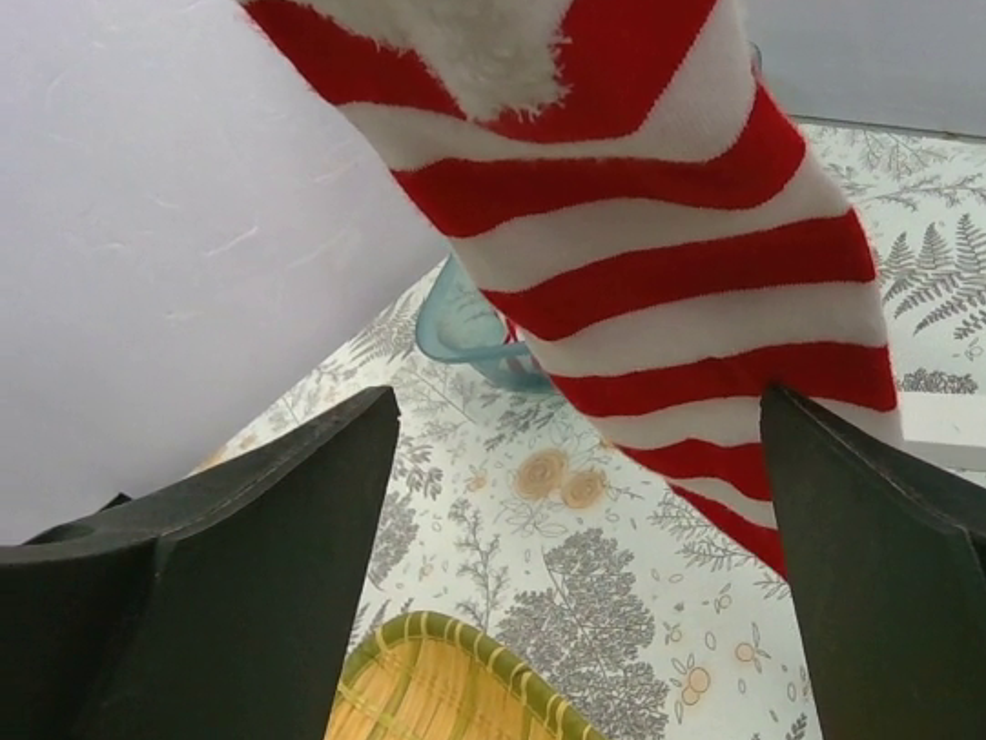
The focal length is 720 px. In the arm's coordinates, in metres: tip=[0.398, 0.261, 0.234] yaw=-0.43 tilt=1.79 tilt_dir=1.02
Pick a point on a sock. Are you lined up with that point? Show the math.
Sock: at (626, 157)
Going straight down, the gripper lands at: (577, 404)
Offset right in the image ≈ 0.035 m
Offset up in the image ≈ -0.011 m, ignoring height (the point only appears above the landing spot because of the viewpoint)
Image right, in the arm's axes = (cos(yaw), sin(yaw)) = (cos(-0.43), sin(-0.43)) = (0.909, -0.417)
Image up, in the arm's axes = (-sin(yaw), cos(yaw)) = (0.417, 0.909)
Move = offset right · image right + offset up · image up = 0.035 · (0.909, -0.417) + (-0.011) · (0.417, 0.909) = (0.027, -0.025) m
New position = tip + move = (0.398, 0.261) + (0.027, -0.025) = (0.425, 0.236) m
Distance to move = √(0.027² + (-0.025)²) = 0.037 m
Lined up (within 0.02 m)? 0.037 ≥ 0.02, so no
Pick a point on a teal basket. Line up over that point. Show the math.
Teal basket: at (460, 327)
Going straight down, the gripper lands at: (577, 404)
Offset right in the image ≈ -0.189 m
Offset up in the image ≈ 0.326 m
Image right, in the arm's axes = (cos(yaw), sin(yaw)) = (cos(-0.43), sin(-0.43)) = (0.909, -0.417)
Image up, in the arm's axes = (-sin(yaw), cos(yaw)) = (0.417, 0.909)
Move = offset right · image right + offset up · image up = -0.189 · (0.909, -0.417) + 0.326 · (0.417, 0.909) = (-0.036, 0.375) m
New position = tip + move = (0.398, 0.261) + (-0.036, 0.375) = (0.362, 0.636) m
Distance to move = √((-0.036)² + 0.375²) = 0.377 m
Lined up to begin with (within 0.02 m)? 0.377 ≥ 0.02, so no
